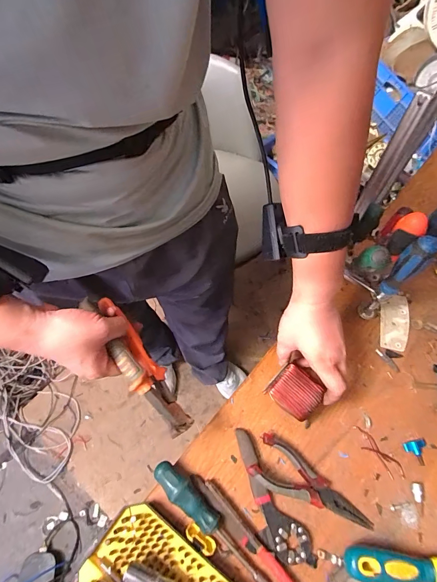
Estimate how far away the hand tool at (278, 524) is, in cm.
39.3
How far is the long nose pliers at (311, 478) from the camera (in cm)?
39.5
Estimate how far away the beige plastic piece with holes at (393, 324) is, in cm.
51.7
